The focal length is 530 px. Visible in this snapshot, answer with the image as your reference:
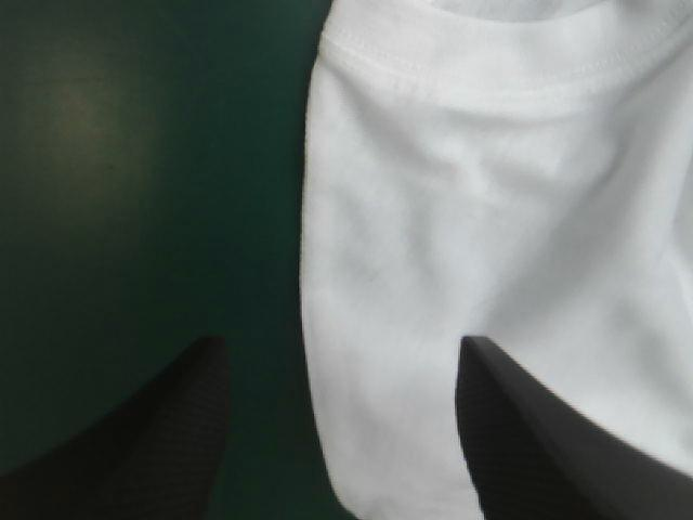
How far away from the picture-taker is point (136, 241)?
0.556 ft

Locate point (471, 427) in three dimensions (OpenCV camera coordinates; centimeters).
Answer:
(2.6, 3.9, 10.9)

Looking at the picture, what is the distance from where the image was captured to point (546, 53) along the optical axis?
0.159 meters

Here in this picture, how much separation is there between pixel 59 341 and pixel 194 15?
0.114 metres

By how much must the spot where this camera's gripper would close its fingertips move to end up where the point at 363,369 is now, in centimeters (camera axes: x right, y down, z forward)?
(0.6, 1.6, 6.6)

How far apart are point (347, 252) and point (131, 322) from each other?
0.075 metres

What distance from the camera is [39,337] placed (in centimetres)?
17.9

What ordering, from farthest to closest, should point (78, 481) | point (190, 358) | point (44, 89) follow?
point (44, 89)
point (190, 358)
point (78, 481)

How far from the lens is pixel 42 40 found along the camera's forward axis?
0.153 metres

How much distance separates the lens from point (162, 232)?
0.555 ft

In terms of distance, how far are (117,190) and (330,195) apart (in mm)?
65

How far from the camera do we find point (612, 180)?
170 millimetres

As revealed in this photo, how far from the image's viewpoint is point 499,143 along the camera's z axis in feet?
0.543

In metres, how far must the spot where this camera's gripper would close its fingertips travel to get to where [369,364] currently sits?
0.068

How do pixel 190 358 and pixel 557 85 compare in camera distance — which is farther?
pixel 557 85

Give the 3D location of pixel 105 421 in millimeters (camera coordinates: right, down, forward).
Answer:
(-36, 29, 82)

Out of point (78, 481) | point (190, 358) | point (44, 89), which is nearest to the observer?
point (78, 481)

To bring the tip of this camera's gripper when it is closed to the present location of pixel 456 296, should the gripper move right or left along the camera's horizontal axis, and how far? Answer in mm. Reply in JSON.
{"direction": "right", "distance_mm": 37}

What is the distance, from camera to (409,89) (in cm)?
15.9

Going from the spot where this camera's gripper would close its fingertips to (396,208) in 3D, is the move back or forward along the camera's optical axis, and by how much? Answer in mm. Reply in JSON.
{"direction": "forward", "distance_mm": 52}

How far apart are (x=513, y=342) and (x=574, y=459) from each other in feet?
0.382

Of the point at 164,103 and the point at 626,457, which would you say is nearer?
the point at 626,457

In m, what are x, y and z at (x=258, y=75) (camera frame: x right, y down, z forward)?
(-0.025, -0.046, 0.158)

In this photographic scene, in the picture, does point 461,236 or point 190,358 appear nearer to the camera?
point 190,358

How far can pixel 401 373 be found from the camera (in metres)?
0.187

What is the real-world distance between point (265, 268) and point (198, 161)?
1.55 inches

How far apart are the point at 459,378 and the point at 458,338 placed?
0.069 m
